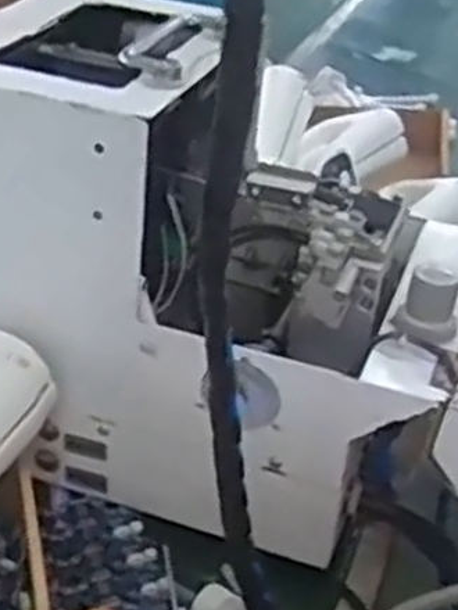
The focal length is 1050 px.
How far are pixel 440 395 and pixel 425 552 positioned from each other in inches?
5.60

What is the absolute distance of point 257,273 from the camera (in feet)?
2.21

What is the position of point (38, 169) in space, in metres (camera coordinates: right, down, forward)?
(-0.105, -0.075, 0.571)

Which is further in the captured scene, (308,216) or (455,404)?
(308,216)

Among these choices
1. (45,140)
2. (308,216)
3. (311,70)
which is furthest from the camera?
(311,70)

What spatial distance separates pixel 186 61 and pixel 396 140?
1.582 feet

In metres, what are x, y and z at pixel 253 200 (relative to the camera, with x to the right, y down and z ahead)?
(0.015, -0.064, 0.632)

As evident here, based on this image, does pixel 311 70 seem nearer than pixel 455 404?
No

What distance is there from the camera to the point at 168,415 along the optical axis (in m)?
0.62

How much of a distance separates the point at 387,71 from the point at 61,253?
44.30 inches

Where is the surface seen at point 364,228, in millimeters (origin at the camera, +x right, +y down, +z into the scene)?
(81, -47, 632)

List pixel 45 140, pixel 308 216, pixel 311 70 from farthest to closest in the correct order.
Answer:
pixel 311 70, pixel 308 216, pixel 45 140

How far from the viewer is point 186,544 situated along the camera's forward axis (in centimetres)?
65.0

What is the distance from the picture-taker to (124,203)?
56.1cm

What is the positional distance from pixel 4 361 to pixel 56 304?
4.7cm

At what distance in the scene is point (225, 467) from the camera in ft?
1.45

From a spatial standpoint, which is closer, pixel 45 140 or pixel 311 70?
pixel 45 140

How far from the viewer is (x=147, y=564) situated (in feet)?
2.02

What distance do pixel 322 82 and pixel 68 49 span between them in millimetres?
723

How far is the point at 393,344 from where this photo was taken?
1.933 ft

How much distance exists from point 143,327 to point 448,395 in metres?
0.17

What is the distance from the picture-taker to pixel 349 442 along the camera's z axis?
0.59 metres

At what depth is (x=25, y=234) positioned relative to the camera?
0.59 meters
